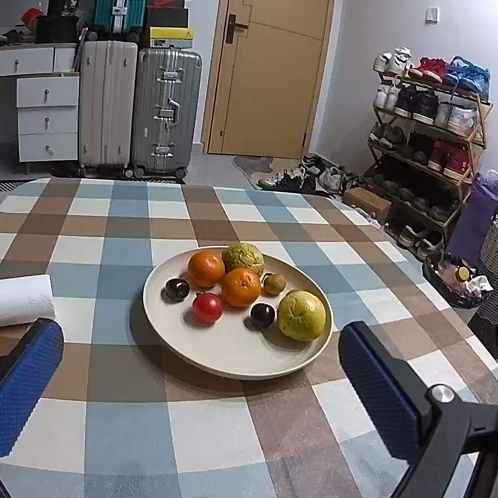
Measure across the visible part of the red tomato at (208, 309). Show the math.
Actual size ~ 3.6 cm
Opposite edges: (195, 296), (218, 319)
Size in the image = sqrt((218 - 195)**2 + (319 - 296)**2) = 33 px
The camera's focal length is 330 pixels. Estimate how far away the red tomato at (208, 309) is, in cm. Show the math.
Depth = focal length * actual size / size in the image = 330 * 3.6 / 33 = 36.0 cm
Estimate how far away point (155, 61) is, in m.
1.694
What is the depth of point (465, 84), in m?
1.154
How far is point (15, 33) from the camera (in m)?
1.645
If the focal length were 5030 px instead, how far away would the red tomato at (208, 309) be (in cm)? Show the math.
Depth = focal length * actual size / size in the image = 5030 * 3.6 / 33 = 548.7 cm
